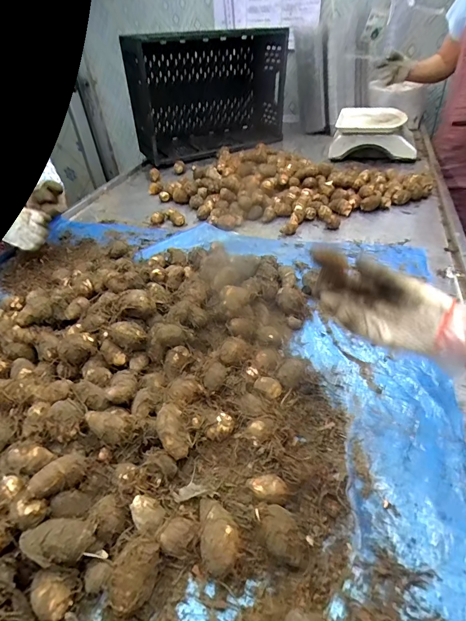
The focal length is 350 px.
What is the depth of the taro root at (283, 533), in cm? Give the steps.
Edges: (267, 505), (300, 568)
True span ~ 7.3 cm
Span in the image = sqrt((300 - 267)**2 + (568 - 505)**2) = 71 px
Distance from the camera = focal length * true span / span in the image = 350 * 7.3 / 71 = 36.0 cm
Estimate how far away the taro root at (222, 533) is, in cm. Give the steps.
Edges: (216, 501), (216, 578)
True span ~ 8.1 cm
Span in the image = 578 - 501 = 77 px
Distance from the camera = focal length * true span / span in the image = 350 * 8.1 / 77 = 36.8 cm
